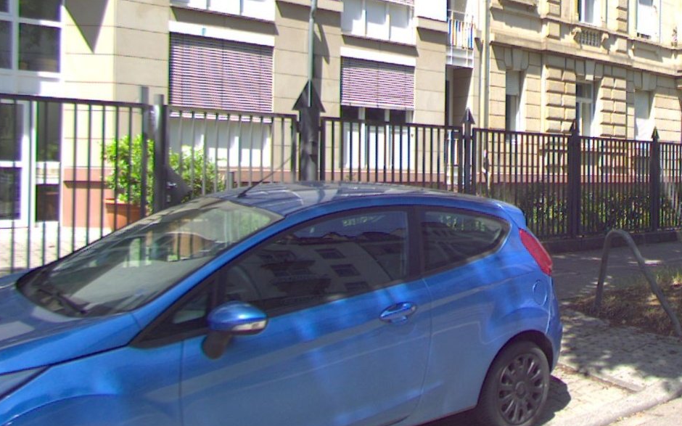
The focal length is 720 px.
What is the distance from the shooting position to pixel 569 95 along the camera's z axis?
795 inches

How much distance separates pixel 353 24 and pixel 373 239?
13.1m

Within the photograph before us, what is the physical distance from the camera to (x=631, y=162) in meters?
22.3

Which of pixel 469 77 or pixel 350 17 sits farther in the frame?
pixel 469 77

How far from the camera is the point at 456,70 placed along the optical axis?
18.8m

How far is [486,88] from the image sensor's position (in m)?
18.7

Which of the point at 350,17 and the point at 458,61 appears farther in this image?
the point at 458,61

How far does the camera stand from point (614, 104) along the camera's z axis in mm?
21447

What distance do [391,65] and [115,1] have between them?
6161mm

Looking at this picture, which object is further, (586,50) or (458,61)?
(586,50)

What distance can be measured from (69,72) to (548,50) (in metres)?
12.3

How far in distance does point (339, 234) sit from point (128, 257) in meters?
1.21

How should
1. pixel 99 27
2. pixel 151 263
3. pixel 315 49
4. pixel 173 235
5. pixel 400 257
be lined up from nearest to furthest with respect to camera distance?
1. pixel 173 235
2. pixel 151 263
3. pixel 400 257
4. pixel 99 27
5. pixel 315 49

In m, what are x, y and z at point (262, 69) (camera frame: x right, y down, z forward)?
(-1.57, -2.85, 15.21)

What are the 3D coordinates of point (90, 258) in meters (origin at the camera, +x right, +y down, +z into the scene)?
(-1.21, 0.21, 3.87)

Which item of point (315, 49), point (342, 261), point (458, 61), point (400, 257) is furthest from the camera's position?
point (458, 61)

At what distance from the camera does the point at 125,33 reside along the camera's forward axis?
45.0 ft

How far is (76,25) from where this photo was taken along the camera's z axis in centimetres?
1366

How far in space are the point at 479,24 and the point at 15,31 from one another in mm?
10381

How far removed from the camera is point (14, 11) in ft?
54.0

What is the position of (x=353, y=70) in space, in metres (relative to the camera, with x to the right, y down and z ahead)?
(0.31, -3.12, 16.40)

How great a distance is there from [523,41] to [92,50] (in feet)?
36.0

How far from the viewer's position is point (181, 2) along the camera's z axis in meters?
14.4
